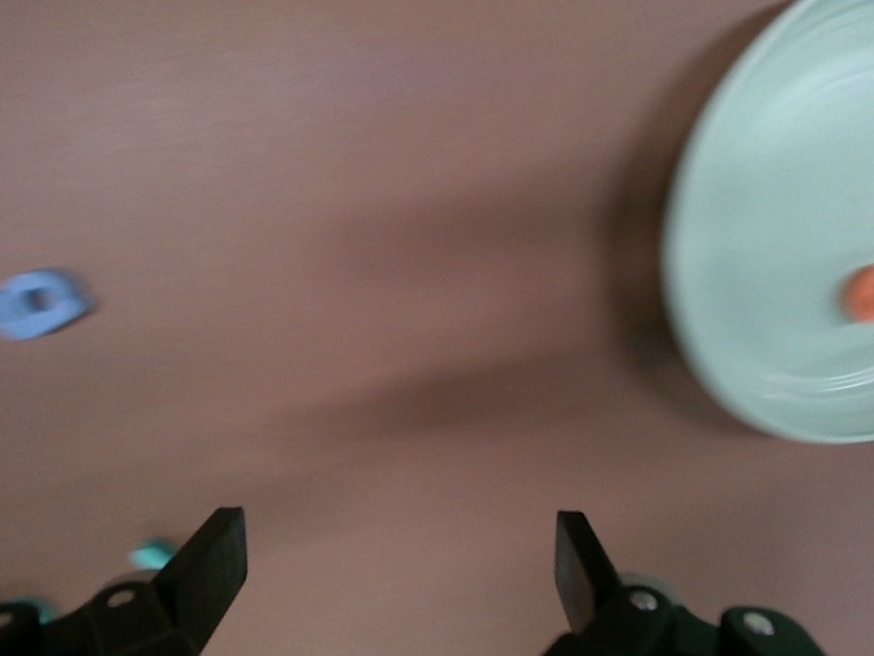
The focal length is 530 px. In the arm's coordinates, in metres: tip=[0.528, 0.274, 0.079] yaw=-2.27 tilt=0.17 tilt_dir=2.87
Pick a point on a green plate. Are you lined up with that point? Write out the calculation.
Green plate: at (769, 231)
Where the gripper would land: (401, 409)
Gap right in the picture ≈ 0.162 m
Gap up in the picture ≈ 0.080 m
Picture right, in the arm's axes = (cos(yaw), sin(yaw)) = (cos(-2.27), sin(-2.27)) = (-0.644, -0.765)
Picture up, in the arm's axes = (-sin(yaw), cos(yaw)) = (0.765, -0.644)
Move = gap right * picture right + gap up * picture up = 0.162 * (-0.644, -0.765) + 0.080 * (0.765, -0.644) = (-0.043, -0.175) m
Target = tip + move = (0.528, 0.274) + (-0.043, -0.175) = (0.485, 0.099) m
Distance to move = sqrt((-0.043)^2 + (-0.175)^2) = 0.180 m
Lined up (within 0.02 m)? 0.180 >= 0.02, so no
